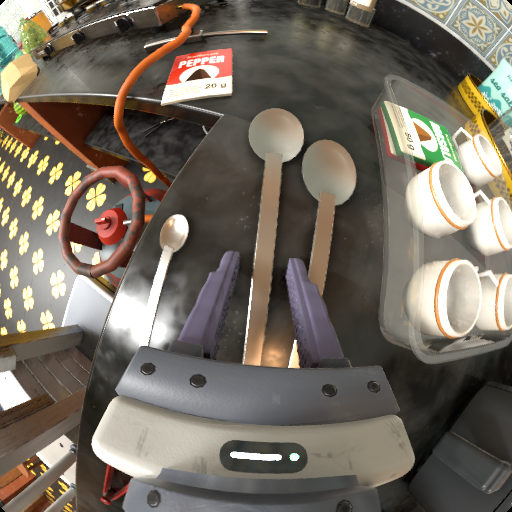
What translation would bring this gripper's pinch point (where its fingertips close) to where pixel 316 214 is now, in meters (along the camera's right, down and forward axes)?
(0.049, -0.044, 0.021)

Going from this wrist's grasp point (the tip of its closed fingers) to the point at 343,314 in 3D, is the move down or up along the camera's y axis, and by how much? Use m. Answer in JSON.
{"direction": "down", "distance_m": 0.045}

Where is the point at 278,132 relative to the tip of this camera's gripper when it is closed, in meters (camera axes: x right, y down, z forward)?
(0.018, -0.136, 0.032)

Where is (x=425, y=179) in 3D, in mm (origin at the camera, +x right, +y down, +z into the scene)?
(149, -67, 141)

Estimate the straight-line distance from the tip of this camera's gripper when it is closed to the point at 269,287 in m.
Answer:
0.020

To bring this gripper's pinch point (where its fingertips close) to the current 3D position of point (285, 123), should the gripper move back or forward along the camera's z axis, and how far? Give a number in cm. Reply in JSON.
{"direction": "forward", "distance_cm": 3.2}

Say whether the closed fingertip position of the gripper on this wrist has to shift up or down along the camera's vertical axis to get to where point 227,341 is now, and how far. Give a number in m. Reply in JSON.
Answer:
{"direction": "down", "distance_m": 0.065}

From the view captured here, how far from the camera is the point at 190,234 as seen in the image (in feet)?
0.603

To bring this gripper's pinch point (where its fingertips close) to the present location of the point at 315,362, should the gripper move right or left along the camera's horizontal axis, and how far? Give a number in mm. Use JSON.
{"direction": "right", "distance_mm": 17}

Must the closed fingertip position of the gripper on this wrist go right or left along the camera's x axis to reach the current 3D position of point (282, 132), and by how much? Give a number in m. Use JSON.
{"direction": "right", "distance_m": 0.022}

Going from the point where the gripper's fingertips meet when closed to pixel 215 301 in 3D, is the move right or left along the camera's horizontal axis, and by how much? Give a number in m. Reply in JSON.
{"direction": "left", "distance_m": 0.025}

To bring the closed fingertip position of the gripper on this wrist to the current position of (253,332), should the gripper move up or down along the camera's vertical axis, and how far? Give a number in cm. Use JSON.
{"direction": "down", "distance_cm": 5.6}

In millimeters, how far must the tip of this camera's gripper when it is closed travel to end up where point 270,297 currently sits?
30

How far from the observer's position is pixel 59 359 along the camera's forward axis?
0.527 metres

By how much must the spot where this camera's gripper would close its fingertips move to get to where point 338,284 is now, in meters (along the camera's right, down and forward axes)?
(0.067, 0.018, 0.012)

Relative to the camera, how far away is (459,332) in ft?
0.368

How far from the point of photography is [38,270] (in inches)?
36.59

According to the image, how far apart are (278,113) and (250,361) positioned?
0.809 feet
